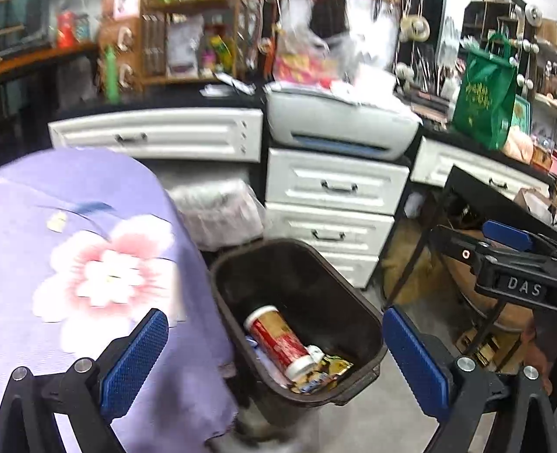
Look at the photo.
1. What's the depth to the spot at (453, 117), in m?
0.753 meters
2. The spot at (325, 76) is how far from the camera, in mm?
671 millimeters
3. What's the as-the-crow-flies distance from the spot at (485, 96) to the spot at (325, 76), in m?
0.524 meters
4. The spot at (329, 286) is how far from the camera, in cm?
47.5 centimeters
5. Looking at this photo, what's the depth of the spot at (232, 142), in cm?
71.5 centimeters
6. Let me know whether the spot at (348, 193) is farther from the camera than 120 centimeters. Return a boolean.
false
